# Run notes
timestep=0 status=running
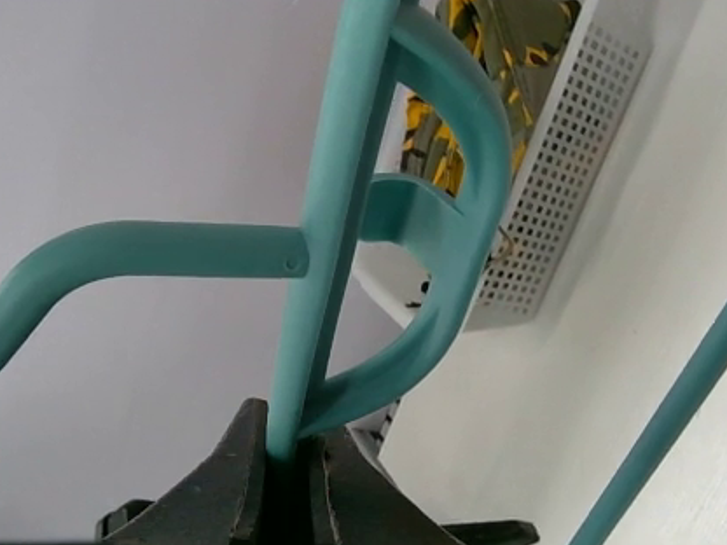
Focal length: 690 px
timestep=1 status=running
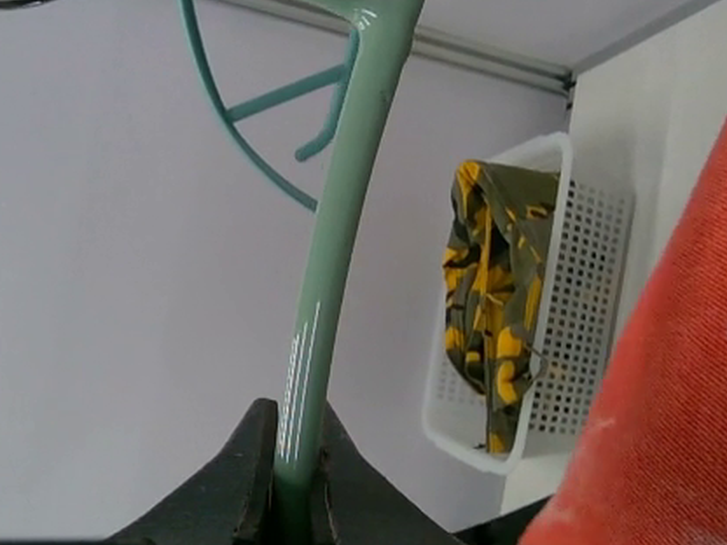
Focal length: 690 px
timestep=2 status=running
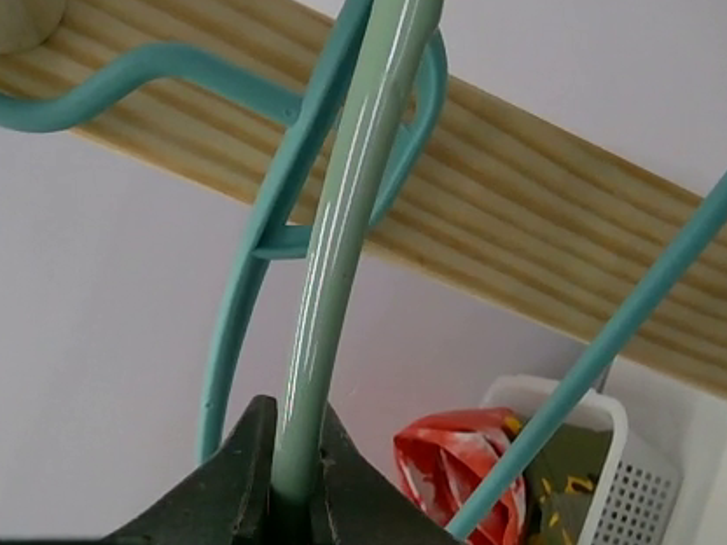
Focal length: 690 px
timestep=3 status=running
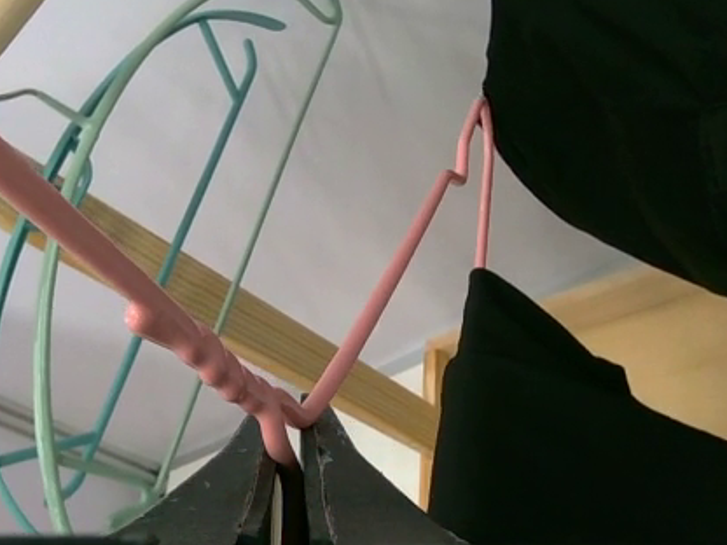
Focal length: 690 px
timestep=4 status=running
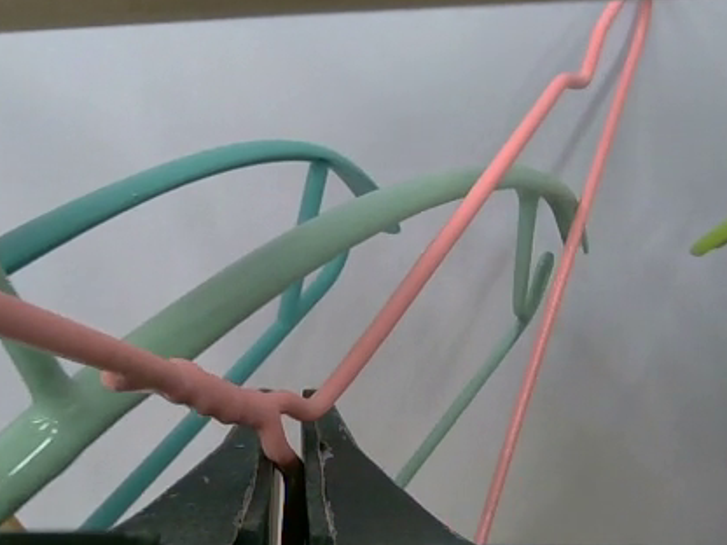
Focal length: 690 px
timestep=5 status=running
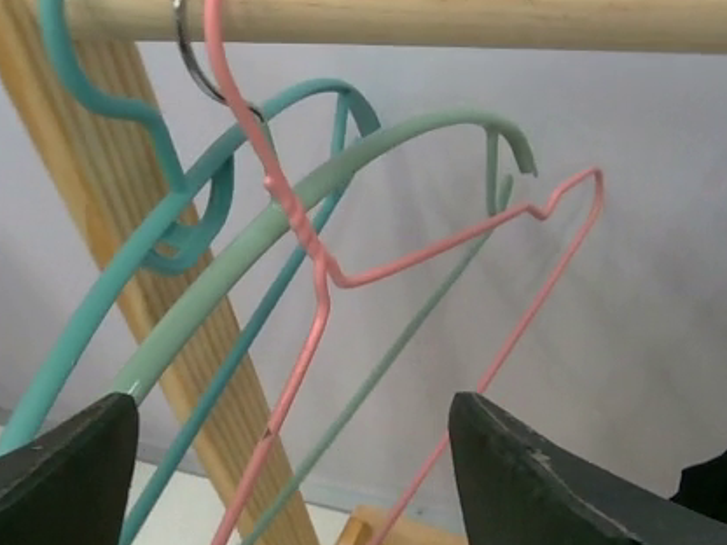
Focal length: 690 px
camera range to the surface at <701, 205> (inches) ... 15.8
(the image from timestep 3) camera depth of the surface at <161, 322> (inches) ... 3.5
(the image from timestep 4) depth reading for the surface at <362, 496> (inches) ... 3.5
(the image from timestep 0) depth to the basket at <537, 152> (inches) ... 22.1
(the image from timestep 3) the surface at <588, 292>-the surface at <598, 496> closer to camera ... surface at <598, 496>
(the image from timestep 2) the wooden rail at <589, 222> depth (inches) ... 7.0
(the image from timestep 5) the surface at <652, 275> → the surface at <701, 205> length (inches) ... 2.2
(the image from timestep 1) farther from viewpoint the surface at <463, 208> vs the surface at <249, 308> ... surface at <249, 308>
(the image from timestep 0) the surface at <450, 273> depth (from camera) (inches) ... 3.9
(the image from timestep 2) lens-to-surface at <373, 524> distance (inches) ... 3.1
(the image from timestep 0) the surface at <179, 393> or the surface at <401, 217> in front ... surface at <401, 217>
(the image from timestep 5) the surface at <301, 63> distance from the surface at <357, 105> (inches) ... 1.7
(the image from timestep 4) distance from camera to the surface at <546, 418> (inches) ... 14.7
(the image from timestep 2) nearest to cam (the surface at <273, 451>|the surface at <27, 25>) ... surface at <273, 451>
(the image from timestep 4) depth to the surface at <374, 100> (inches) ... 11.0
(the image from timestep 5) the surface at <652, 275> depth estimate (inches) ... 17.3
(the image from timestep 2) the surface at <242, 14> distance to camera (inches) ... 5.9
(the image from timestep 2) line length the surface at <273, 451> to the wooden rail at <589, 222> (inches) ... 4.3
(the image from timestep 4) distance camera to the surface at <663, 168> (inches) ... 11.2
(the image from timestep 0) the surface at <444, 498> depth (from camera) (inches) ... 28.7
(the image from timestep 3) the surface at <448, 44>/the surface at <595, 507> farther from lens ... surface at <448, 44>
